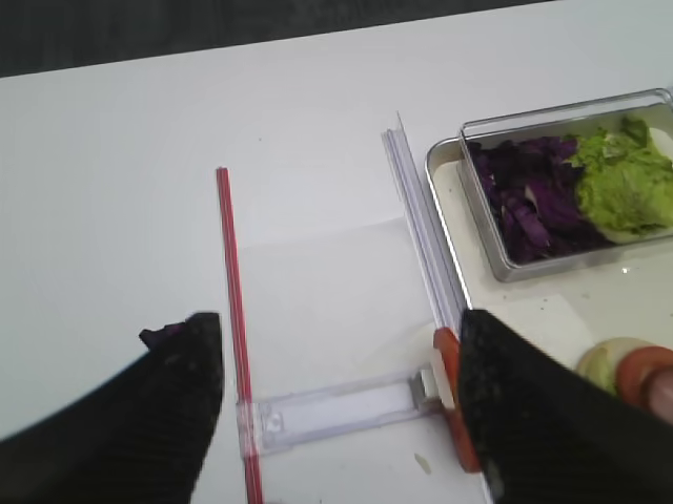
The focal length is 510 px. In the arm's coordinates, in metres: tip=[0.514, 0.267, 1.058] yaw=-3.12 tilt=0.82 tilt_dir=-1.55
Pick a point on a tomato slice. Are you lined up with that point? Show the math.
Tomato slice: pixel (641, 362)
Where the gripper would land if it went straight down: (337, 434)
Gap right in the picture ≈ 0.219 m
Gap up in the picture ≈ 0.044 m
Picture right, in the arm's axes = (cos(yaw), sin(yaw)) = (cos(-3.12), sin(-3.12)) = (-1.000, -0.022)
Picture up, in the arm's axes = (-sin(yaw), cos(yaw)) = (0.022, -1.000)
Move = gap right × picture right + gap up × picture up = 0.219 × (-1.000, -0.022) + 0.044 × (0.022, -1.000) = (-0.218, -0.049) m
Target = tip + move = (0.514, 0.267) + (-0.218, -0.049) = (0.296, 0.218) m
Distance to move = √((-0.218)² + (-0.049)²) = 0.223 m
Lined up (within 0.02 m)? 0.223 ≥ 0.02, so no
